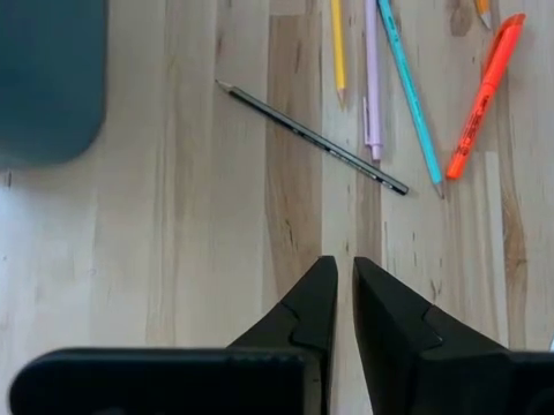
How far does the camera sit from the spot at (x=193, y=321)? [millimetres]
290

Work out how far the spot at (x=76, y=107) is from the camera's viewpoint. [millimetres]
279

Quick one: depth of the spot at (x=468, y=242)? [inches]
10.3

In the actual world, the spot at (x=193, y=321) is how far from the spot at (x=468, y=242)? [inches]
8.4

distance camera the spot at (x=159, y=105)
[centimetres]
31.3

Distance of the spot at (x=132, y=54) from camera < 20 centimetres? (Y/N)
N

